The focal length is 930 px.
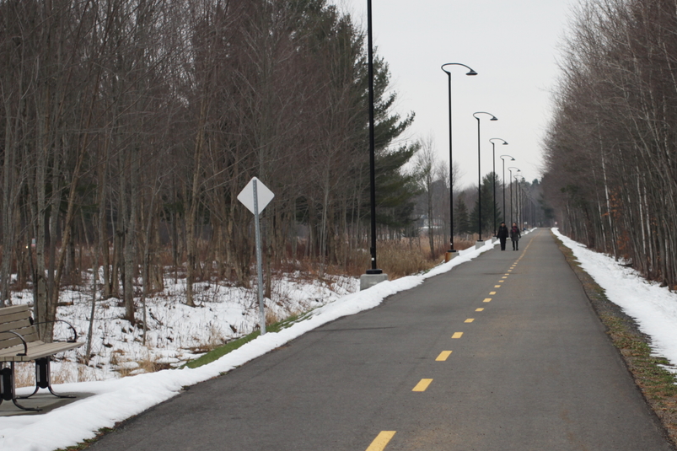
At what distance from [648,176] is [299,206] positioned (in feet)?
85.0

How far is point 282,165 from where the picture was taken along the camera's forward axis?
35.0 m

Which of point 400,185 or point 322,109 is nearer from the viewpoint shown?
point 322,109

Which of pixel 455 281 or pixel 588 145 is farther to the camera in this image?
pixel 588 145

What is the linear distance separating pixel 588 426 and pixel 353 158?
127 ft

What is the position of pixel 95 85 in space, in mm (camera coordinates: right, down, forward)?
(-4800, -2781, 19484)

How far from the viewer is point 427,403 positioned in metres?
10.00

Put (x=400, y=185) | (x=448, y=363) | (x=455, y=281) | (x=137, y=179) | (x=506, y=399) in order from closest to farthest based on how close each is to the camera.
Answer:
1. (x=506, y=399)
2. (x=448, y=363)
3. (x=137, y=179)
4. (x=455, y=281)
5. (x=400, y=185)

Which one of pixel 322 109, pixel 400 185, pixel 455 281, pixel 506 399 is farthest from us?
pixel 400 185

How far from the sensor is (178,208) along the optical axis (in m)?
38.1

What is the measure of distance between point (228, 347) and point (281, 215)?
83.2 feet

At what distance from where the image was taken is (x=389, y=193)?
2420 inches

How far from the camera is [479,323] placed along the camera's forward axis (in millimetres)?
18078

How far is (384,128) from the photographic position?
57.9m

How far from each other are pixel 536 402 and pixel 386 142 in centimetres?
4889

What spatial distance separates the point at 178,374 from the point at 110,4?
10440mm

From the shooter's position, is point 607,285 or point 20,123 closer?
point 20,123

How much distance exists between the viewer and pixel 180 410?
402 inches

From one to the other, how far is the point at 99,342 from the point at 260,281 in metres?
5.48

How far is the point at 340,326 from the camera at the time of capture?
1830 cm

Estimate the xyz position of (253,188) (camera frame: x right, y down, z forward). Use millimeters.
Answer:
(-1583, -693, 17979)

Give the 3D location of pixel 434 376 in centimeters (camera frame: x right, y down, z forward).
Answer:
(123, 193, 1181)

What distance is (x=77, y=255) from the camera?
131 feet
